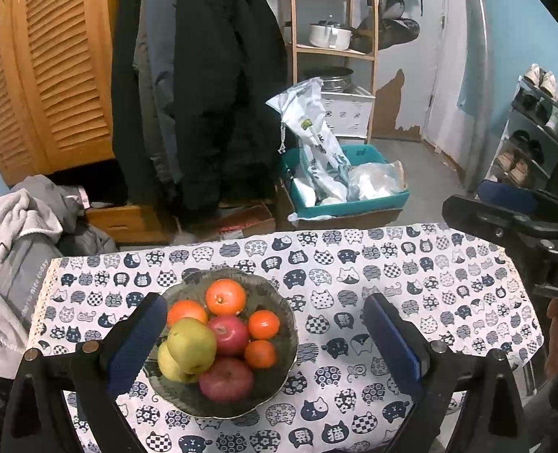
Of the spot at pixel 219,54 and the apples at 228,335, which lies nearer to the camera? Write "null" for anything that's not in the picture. the apples at 228,335
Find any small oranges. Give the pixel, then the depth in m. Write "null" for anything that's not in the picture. 264,323, 0.34 metres
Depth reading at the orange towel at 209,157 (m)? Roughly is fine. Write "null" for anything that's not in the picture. null
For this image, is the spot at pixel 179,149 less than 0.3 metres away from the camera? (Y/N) N
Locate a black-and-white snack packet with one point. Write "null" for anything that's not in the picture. null
